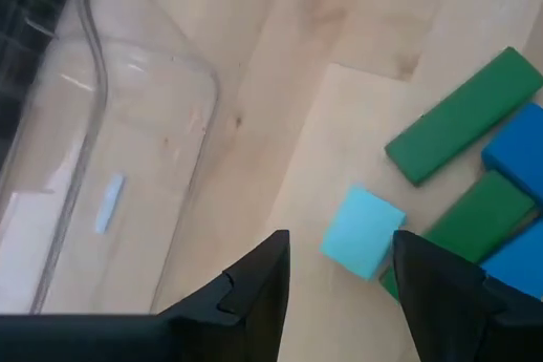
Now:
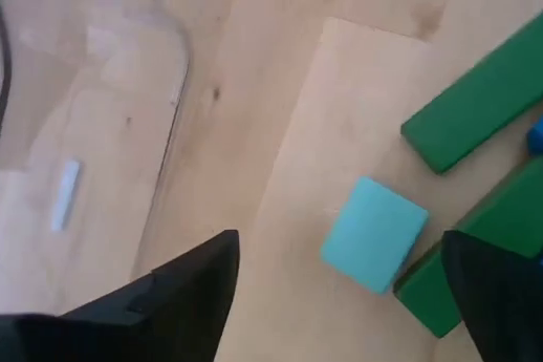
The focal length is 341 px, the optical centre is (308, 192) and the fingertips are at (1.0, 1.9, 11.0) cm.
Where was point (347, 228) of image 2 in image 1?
[342, 227]
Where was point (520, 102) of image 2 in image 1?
[475, 129]
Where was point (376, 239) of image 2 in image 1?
[364, 235]
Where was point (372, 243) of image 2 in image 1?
[360, 238]
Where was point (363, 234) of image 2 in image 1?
[353, 231]
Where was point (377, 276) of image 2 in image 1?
[365, 266]
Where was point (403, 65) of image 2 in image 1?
[387, 100]
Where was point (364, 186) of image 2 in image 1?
[356, 194]
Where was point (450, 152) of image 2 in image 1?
[422, 168]
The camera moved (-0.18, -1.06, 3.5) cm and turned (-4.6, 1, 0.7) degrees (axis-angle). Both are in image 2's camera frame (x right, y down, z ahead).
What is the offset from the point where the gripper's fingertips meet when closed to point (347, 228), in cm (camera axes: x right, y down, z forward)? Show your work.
Match in image 1: (342, 227)
Lens distortion: small
Without the rotation = (342, 227) rotated by (4.6, -1, -0.7) degrees = (336, 199)
Disparity in y = 199 − 228 = -29 px
Pixels from centre = 199 − 192 = 7 px
Depth = (focal length × move down − pixels from centre × move ahead) / disparity = (341 × (-1.06) − 7 × 3.5) / (-29) = (-361.46 − 24.5) / (-29) = -385.96 / (-29) = 13.3 cm
Right of the camera = (x − centre x) × depth / focal length = (347 − 308) × 13.3 / 341 = 1.5 cm
Down from the camera = (y − centre y) × depth / focal length = (228 − 192) × 13.3 / 341 = 1.4 cm
From the fingertips = (right, down, depth) − fingertips = (1.5, 1.4, 13.3) − (1.0, 1.9, 11.0) = (0.5, -0.5, 2.3) cm
Is that point where the fingertips would close? no
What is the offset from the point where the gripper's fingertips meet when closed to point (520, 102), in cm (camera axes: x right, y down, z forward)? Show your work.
Match in image 1: (475, 129)
Lens distortion: small
Without the rotation = (475, 129) rotated by (4.6, -1, -0.7) degrees = (470, 99)
Disparity in x = 470 − 520 = -50 px
Pixels from centre = 470 − 308 = 162 px
Depth = (focal length × move right − pixels from centre × move ahead) / disparity = (341 × (-0.18) − 162 × 3.5) / (-50) = (-61.38 − 567) / (-50) = -628.38 / (-50) = 12.6 cm
Right of the camera = (x − centre x) × depth / focal length = (520 − 308) × 12.6 / 341 = 7.8 cm
Down from the camera = (y − centre y) × depth / focal length = (102 − 192) × 12.6 / 341 = -3.3 cm
From the fingertips = (right, down, depth) − fingertips = (7.8, -3.3, 12.6) − (1.0, 1.9, 11.0) = (6.8, -5.2, 1.6) cm
Is that point where the fingertips would close? no
